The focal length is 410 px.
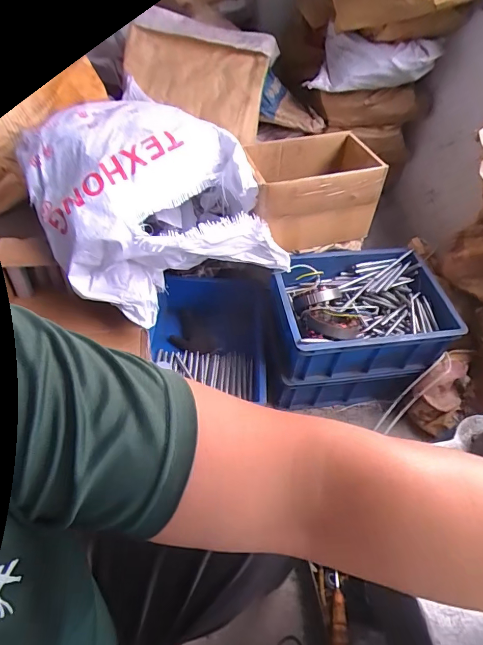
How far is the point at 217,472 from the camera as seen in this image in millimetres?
239

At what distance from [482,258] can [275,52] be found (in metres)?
0.961

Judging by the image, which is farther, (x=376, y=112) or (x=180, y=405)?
(x=376, y=112)

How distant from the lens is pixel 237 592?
0.445 metres

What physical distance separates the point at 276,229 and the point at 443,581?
2.838ft

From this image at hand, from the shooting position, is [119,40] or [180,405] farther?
[119,40]

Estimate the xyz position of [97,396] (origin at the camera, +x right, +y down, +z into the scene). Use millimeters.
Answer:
(-84, 43, 238)

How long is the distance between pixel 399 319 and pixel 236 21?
1276 millimetres

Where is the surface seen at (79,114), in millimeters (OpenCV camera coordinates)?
(-431, -552, 1083)

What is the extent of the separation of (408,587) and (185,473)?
0.509 ft

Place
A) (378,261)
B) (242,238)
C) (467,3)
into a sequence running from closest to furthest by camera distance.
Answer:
(242,238), (378,261), (467,3)

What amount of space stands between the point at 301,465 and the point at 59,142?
1.008 m

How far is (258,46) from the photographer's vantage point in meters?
1.319

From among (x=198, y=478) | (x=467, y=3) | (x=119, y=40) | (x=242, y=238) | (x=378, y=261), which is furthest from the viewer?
(x=119, y=40)

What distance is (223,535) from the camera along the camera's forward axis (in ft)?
0.829

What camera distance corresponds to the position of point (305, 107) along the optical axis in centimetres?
145.6

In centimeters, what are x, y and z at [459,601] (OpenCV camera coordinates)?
(13.1, 16.7, 24.5)

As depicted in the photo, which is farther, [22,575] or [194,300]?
[194,300]

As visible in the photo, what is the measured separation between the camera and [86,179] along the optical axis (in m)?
0.912

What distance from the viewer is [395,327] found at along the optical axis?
3.346ft

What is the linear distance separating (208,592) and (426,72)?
1.569m

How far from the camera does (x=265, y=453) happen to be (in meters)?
0.243

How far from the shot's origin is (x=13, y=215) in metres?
1.546
